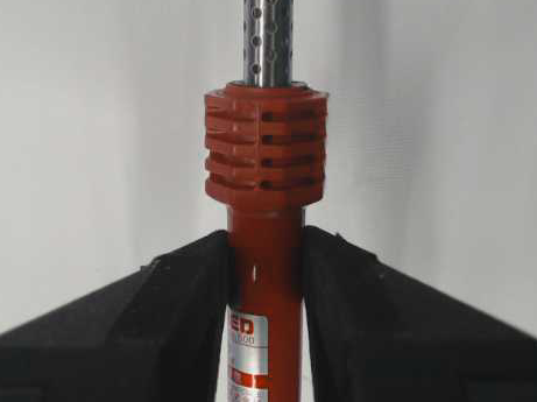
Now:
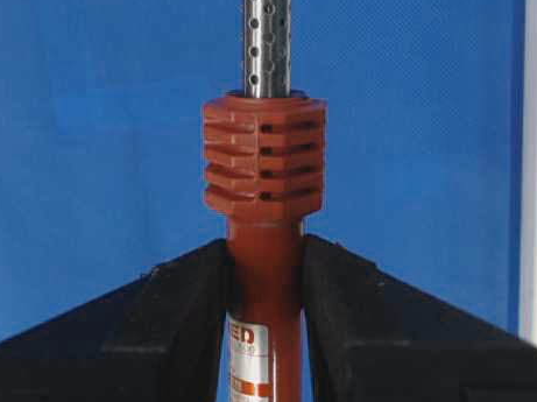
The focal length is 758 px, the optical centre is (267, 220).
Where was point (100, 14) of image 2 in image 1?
out of view
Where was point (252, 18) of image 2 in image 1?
moved
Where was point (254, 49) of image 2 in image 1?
moved
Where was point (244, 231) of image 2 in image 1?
moved
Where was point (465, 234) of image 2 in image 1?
out of view
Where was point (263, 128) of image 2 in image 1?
moved
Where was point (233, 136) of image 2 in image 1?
moved
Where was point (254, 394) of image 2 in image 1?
moved
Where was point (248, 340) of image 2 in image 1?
moved
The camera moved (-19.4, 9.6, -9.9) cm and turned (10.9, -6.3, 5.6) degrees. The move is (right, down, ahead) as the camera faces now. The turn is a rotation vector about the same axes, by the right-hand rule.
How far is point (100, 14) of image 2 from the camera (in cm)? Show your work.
In image 1: out of view, so can't triangulate
Depth ~ 29.2 cm
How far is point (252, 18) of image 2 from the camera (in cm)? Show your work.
In image 1: it moved, so can't triangulate
Depth ~ 14.5 cm
